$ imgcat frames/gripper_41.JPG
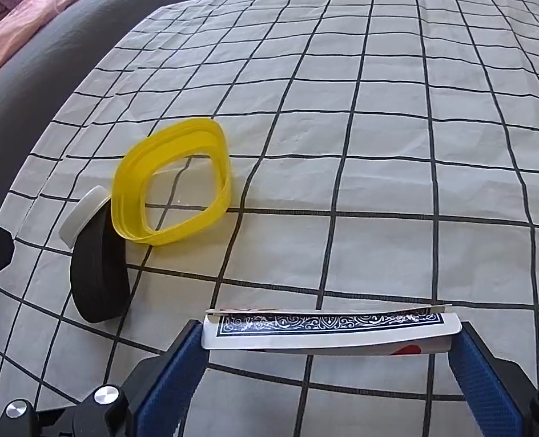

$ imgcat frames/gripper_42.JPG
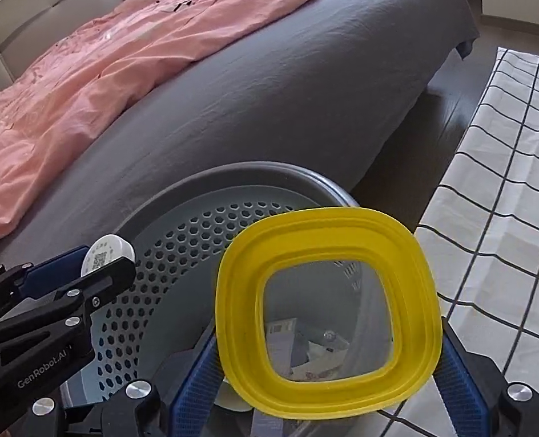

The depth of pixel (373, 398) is 0.094 metres.
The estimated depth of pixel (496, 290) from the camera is 0.175 metres.
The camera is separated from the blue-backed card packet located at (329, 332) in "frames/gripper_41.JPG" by 0.104 metres.
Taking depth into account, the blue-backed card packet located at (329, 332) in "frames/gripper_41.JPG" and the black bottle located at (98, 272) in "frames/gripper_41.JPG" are 0.108 metres apart.
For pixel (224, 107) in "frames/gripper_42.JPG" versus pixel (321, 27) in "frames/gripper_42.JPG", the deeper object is pixel (321, 27) in "frames/gripper_42.JPG".
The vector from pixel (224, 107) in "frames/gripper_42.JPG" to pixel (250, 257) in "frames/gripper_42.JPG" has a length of 0.324 metres.
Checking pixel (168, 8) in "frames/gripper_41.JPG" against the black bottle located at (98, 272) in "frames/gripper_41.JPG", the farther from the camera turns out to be pixel (168, 8) in "frames/gripper_41.JPG".
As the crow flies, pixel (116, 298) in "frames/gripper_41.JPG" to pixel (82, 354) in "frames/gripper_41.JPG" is 0.042 metres.
